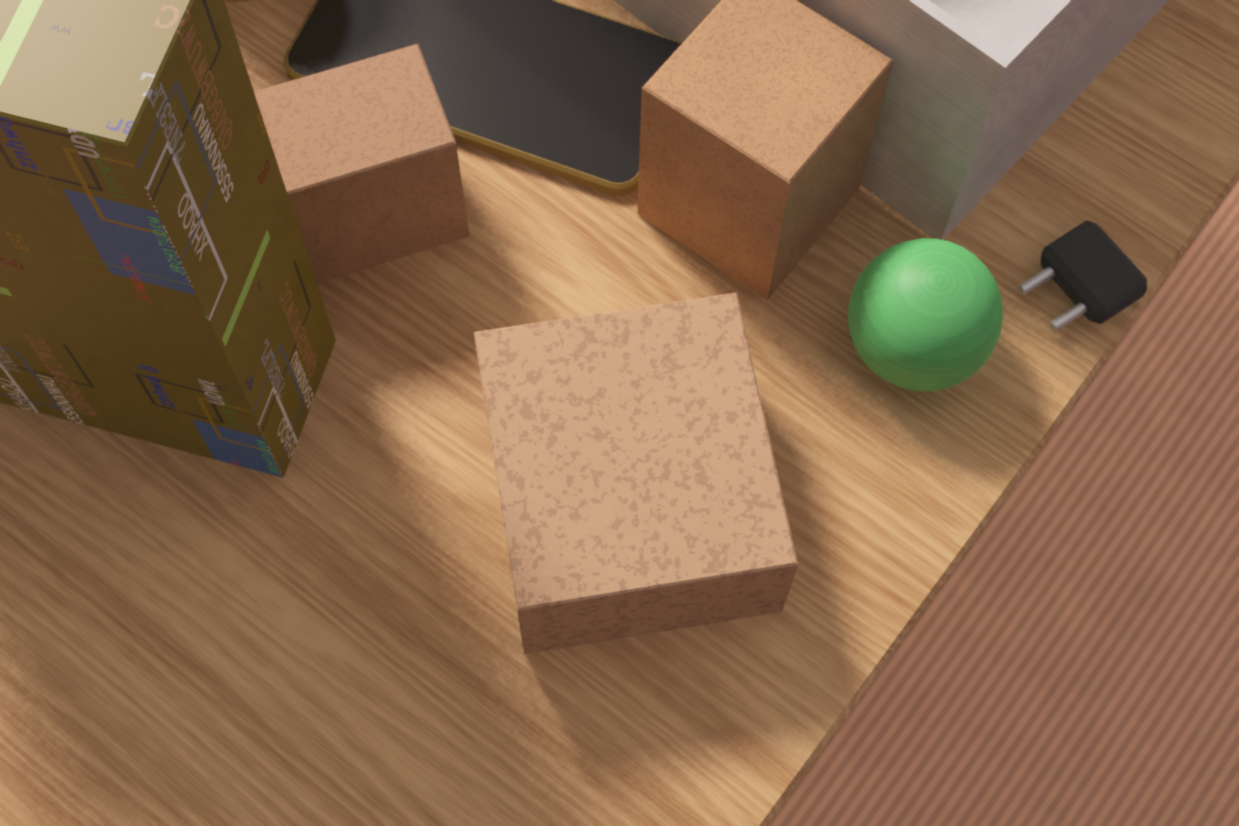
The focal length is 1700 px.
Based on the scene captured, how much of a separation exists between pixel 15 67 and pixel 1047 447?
4.265 ft

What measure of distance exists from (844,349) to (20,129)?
0.33 metres

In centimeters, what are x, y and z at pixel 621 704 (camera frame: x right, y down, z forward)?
(0.1, 10.3, 60.2)

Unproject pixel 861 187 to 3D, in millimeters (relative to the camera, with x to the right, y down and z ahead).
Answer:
(98, -91, 688)

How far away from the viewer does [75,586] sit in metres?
0.62

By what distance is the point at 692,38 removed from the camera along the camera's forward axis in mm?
608

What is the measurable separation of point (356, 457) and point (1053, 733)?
3.331 ft

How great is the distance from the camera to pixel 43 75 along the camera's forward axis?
43.2 cm

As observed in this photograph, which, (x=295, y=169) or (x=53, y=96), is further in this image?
(x=295, y=169)

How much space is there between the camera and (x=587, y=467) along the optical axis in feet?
1.90

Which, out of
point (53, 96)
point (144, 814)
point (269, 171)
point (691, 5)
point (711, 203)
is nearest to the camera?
point (53, 96)

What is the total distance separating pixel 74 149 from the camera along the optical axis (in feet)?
1.43

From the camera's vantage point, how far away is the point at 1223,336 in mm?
1650

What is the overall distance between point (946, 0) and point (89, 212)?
0.40m

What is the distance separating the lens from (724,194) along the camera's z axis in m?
0.62

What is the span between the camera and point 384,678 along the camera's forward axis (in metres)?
0.60

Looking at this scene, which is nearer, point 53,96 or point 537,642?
point 53,96
